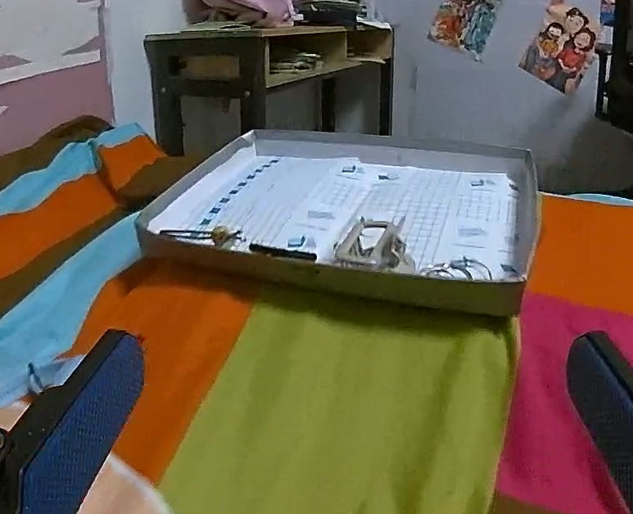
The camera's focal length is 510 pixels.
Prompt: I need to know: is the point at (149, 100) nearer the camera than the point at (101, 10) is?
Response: no

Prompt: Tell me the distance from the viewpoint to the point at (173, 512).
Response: about 0.287 meters

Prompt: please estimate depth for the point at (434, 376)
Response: about 0.349 meters

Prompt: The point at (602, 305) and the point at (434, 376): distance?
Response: about 0.152 meters

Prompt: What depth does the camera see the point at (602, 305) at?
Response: about 0.360 meters

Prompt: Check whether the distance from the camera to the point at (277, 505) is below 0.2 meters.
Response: no

